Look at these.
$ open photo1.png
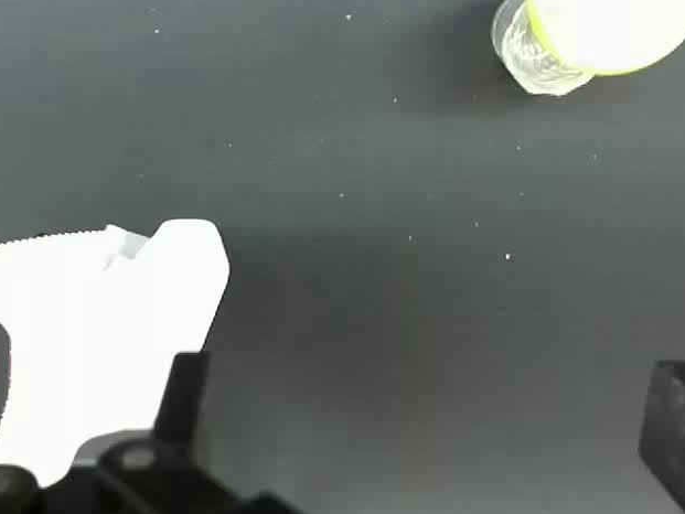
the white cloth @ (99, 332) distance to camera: 0.35 meters
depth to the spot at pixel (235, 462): 0.63 meters
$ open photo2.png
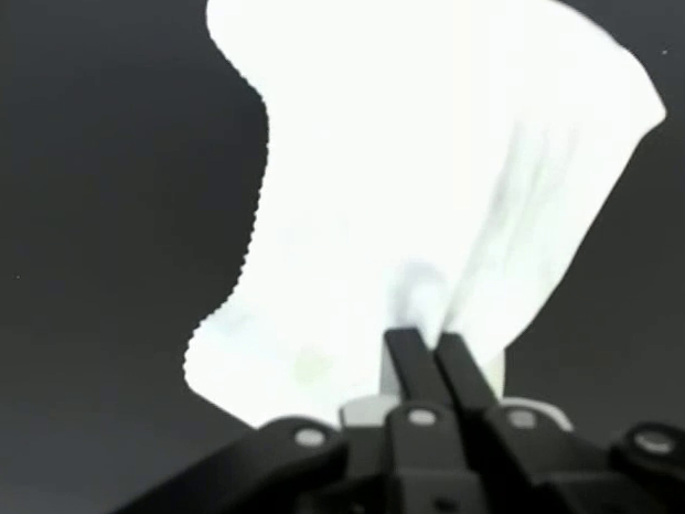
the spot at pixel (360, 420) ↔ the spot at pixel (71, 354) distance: 0.36 meters
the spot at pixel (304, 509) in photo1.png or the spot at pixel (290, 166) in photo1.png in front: The spot at pixel (290, 166) in photo1.png
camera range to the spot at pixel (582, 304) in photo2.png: 0.43 meters
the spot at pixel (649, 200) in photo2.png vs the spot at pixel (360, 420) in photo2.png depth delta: 0.26 meters
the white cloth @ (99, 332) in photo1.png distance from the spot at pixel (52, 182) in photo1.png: 0.24 meters
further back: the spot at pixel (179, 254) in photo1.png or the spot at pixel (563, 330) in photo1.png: The spot at pixel (563, 330) in photo1.png
